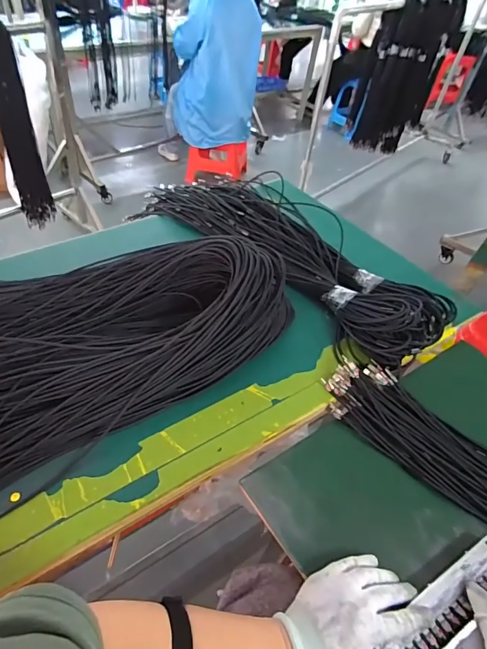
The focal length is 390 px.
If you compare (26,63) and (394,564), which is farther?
(26,63)

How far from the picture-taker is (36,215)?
169.9cm

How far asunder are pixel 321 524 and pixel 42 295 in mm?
520

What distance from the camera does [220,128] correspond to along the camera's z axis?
2276mm

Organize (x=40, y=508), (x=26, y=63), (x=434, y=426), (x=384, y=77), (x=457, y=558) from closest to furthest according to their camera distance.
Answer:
(x=40, y=508)
(x=457, y=558)
(x=434, y=426)
(x=26, y=63)
(x=384, y=77)

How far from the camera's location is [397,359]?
2.081 feet

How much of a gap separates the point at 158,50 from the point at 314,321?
7.555 ft

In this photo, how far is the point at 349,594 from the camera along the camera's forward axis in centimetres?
40.8

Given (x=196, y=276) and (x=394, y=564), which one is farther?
(x=196, y=276)

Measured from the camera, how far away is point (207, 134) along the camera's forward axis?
2.299 meters

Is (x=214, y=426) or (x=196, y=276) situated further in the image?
(x=196, y=276)

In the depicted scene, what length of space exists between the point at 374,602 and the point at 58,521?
0.358m

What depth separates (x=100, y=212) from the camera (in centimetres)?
222.5

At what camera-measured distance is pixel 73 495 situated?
1.465 ft

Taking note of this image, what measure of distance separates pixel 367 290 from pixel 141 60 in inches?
92.08

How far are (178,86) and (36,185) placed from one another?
1.148m

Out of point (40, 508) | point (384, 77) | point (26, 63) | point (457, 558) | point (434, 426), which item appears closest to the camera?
point (40, 508)

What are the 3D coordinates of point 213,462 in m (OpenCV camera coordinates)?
(-0.042, 0.186, 0.505)

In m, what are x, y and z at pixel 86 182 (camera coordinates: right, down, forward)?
(-0.891, -0.787, 2.111)

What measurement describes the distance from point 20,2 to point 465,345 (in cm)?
274.7

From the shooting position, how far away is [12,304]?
1.866ft

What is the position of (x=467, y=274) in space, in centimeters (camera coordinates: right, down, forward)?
(46.9, -10.4, 90.1)

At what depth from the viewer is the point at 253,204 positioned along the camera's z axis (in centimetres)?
87.4
